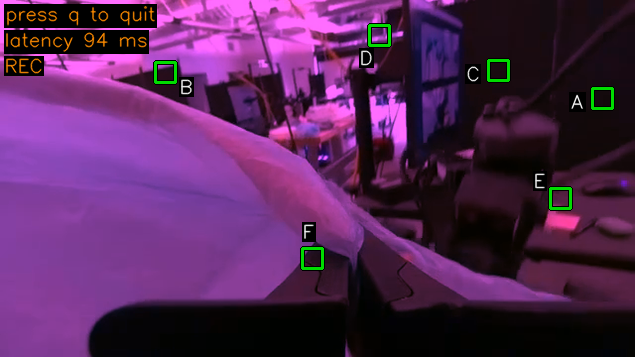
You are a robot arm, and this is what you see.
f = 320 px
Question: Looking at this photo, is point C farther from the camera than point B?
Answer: No

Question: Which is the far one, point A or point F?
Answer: point A

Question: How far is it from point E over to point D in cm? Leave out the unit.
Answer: 425

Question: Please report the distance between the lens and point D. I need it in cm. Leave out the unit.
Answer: 463

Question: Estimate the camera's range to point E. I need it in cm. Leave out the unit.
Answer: 99

